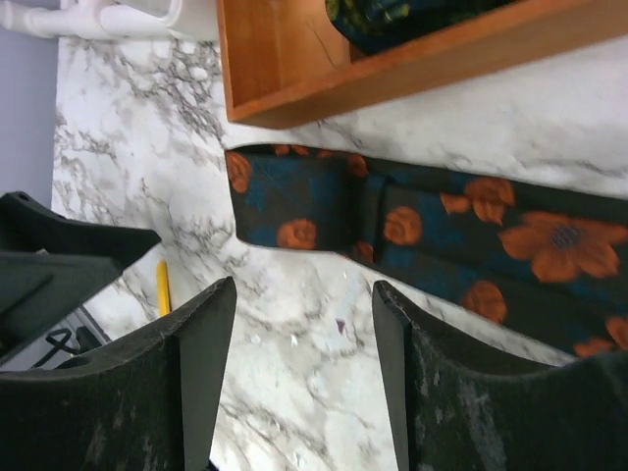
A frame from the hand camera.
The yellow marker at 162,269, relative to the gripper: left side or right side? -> left
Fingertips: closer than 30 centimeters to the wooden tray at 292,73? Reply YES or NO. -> YES
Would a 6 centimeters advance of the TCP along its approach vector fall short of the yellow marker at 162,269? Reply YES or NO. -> YES
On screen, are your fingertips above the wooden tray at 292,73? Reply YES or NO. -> NO
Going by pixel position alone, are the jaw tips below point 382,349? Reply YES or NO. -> NO
